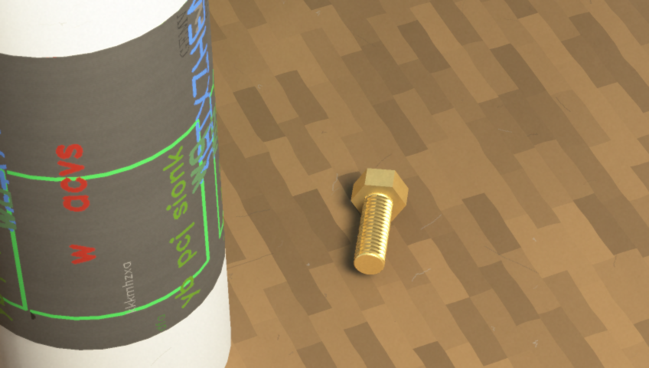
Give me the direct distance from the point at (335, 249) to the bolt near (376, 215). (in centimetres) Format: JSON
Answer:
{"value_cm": 1.8}
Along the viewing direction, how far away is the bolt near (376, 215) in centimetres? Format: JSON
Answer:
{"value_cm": 68.2}
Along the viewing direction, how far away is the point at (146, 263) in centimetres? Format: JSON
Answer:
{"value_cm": 58.8}
